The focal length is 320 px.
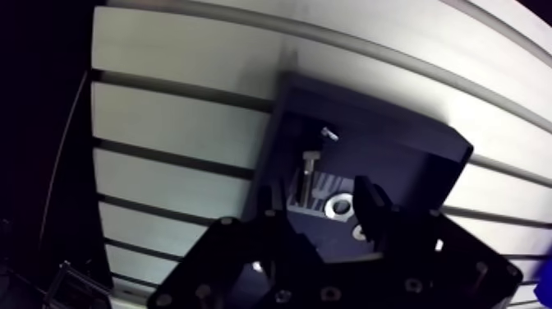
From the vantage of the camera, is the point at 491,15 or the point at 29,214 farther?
the point at 29,214

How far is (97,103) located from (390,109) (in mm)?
185

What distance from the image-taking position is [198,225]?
0.237 m

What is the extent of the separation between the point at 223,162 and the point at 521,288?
0.443 metres

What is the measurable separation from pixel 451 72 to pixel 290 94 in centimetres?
11.8

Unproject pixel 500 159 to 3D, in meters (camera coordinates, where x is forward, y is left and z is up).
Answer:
(0.204, -0.193, -0.002)

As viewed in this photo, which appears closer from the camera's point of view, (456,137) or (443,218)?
(443,218)

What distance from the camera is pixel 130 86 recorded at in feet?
0.602

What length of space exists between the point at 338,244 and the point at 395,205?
0.106 meters

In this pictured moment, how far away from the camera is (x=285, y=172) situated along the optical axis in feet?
0.662

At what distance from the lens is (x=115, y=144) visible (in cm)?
20.7

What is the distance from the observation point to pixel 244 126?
196 millimetres

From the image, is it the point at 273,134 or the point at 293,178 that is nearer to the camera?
the point at 273,134

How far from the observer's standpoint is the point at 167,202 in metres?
0.226

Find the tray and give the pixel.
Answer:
(410, 156)

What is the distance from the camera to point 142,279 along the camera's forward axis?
0.273 m

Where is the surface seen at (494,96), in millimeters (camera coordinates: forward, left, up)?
(185, -171, 46)

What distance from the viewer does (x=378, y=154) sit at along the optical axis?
0.645 feet
